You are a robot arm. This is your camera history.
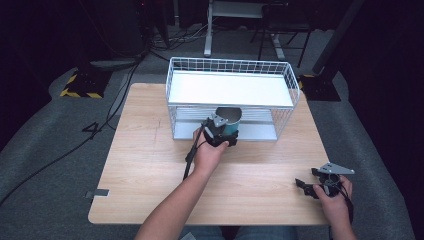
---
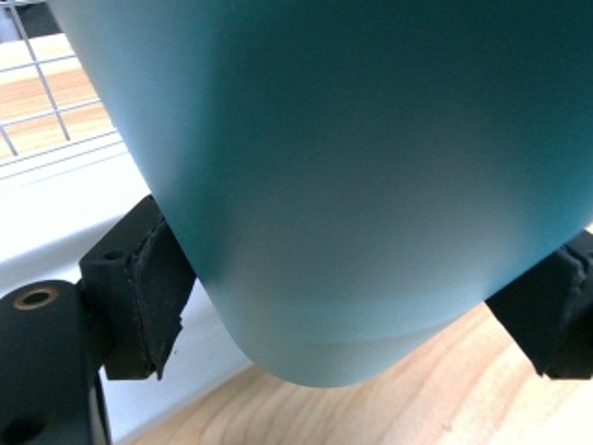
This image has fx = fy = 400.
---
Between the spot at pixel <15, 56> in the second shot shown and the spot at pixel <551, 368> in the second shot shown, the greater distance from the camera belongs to the spot at pixel <15, 56> in the second shot shown.
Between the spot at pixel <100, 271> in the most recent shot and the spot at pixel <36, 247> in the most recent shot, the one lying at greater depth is the spot at pixel <36, 247> in the most recent shot.
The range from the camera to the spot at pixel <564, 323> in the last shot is 7.3 centimeters.
